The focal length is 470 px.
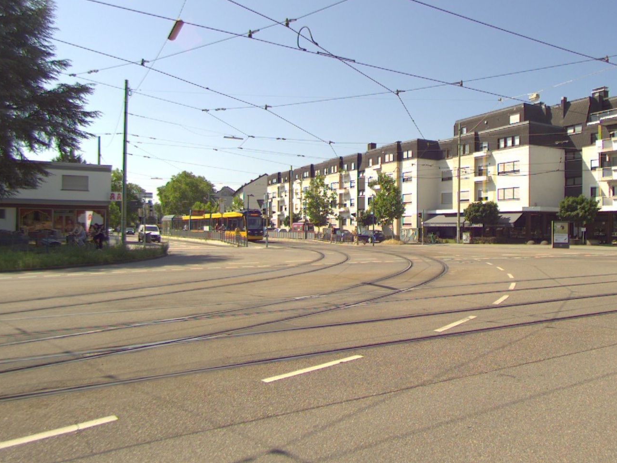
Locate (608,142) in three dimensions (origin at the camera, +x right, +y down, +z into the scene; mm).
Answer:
(29569, -8411, 44576)

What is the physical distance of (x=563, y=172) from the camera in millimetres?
50843

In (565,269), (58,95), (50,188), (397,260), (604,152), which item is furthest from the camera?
(604,152)

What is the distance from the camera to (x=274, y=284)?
1224 centimetres

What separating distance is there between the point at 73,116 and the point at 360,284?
2647cm

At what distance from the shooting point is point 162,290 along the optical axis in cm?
1137

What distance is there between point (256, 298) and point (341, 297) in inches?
71.9

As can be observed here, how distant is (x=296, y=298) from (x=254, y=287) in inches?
76.9

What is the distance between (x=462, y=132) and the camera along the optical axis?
183 feet

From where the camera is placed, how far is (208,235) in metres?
51.9

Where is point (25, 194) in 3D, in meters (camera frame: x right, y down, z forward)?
(-24.83, -3.15, 42.89)

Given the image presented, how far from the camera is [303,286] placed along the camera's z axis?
39.7 feet

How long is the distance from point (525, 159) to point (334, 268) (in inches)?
1557

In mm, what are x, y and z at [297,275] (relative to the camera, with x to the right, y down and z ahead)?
(-297, 1295, 14501)

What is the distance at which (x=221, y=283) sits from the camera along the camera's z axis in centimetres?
1271

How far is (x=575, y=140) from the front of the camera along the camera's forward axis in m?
49.6

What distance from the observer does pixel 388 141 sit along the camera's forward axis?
63055 mm

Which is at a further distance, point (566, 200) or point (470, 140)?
point (470, 140)

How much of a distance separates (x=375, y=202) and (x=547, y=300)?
41.3 meters

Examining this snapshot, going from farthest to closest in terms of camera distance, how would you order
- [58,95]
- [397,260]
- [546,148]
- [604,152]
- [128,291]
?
[546,148]
[604,152]
[58,95]
[397,260]
[128,291]

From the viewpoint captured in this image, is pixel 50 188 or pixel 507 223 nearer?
pixel 50 188

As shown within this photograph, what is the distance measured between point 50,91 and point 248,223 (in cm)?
2533

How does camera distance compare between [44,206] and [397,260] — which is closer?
[397,260]
